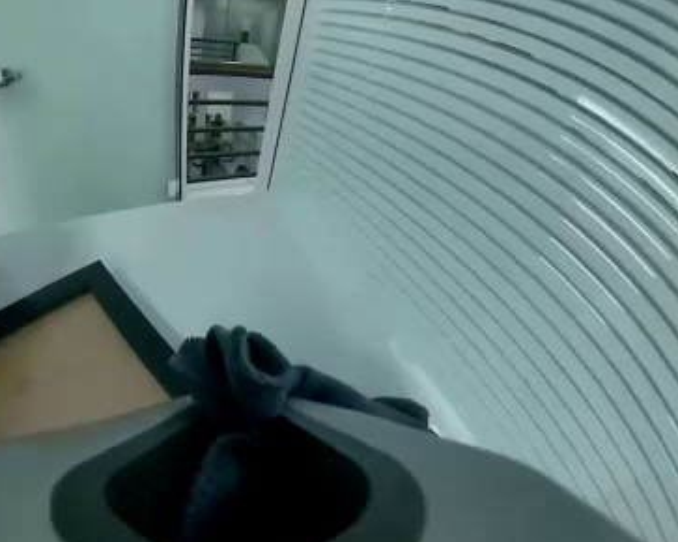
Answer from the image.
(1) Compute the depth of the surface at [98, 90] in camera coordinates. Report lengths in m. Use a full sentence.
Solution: The distance from the camera to the surface at [98, 90] is 0.73 m.
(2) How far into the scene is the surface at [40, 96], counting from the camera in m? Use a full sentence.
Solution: The depth of the surface at [40, 96] is 0.57 m.
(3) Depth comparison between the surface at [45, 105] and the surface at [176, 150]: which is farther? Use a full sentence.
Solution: Of the surface at [45, 105] and the surface at [176, 150], the camera is farther from the surface at [176, 150].
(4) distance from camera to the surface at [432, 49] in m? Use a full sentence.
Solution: The distance between the lens and the surface at [432, 49] is 0.27 m.
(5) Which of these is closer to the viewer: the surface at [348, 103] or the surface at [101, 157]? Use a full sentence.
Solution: Of the surface at [348, 103] and the surface at [101, 157], the lower depth value goes to the surface at [348, 103].
